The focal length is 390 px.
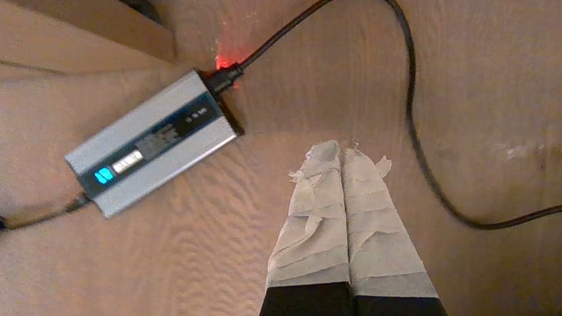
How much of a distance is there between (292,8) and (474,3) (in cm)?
24.9

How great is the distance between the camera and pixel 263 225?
575mm

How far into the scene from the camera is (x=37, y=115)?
58.9 centimetres

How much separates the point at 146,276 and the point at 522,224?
0.572m

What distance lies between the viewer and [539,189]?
21.00 inches

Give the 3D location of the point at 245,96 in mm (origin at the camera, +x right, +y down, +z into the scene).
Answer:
(-51, -89, 559)

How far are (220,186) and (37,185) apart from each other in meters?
0.286

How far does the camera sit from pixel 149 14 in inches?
21.59

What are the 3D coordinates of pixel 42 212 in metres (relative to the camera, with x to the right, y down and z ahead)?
(-0.370, 0.085, 0.607)

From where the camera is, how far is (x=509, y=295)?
0.552m

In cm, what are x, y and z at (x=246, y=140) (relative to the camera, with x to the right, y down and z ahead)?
(-5.1, -2.5, 56.4)

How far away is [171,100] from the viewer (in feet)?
1.693

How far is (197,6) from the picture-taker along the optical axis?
55.3cm

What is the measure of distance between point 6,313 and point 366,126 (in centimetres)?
65.0

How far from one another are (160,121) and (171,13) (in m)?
0.160

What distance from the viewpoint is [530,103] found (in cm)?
52.4

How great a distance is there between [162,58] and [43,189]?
29.0 cm

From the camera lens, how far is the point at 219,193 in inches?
22.64
